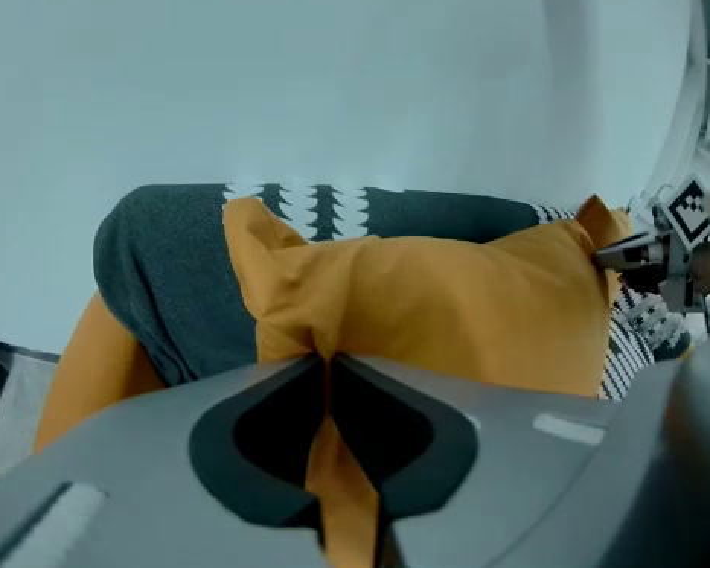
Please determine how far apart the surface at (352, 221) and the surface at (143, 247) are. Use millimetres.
244

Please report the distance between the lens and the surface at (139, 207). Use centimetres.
18.3

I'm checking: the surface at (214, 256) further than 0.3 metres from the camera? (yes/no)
No

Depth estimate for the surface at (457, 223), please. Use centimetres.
31.9

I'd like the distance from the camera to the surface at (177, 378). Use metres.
0.247

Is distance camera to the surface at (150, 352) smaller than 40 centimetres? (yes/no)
Yes

